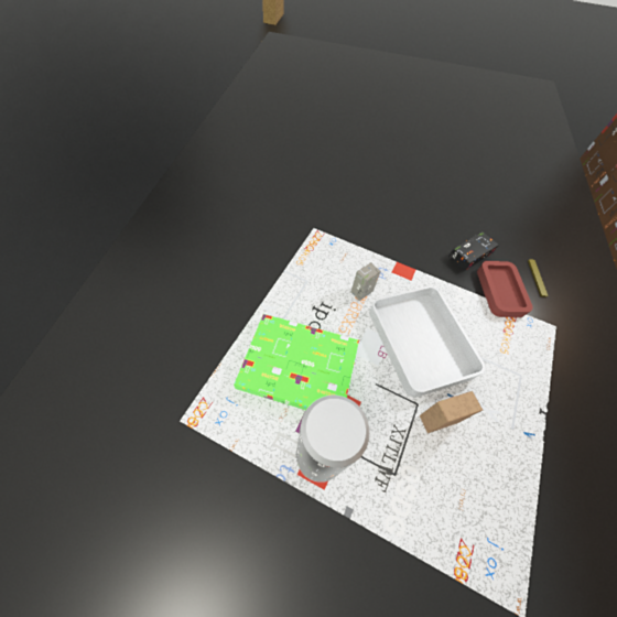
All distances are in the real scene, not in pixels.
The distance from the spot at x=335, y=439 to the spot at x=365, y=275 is 24.0 centimetres.
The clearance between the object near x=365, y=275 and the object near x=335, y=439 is 18.4 centimetres.
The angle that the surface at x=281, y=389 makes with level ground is 0 degrees.
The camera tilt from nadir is 32 degrees.
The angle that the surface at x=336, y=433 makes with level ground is 0 degrees.
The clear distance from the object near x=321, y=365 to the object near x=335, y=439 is 1.5 centimetres.
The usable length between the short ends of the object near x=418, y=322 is 12.9 centimetres.
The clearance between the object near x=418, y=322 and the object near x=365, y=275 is 1.8 centimetres.
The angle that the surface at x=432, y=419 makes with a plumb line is 0 degrees.
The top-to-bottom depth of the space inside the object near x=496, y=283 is 0.8 centimetres.
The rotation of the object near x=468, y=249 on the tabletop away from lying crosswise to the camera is 35 degrees.
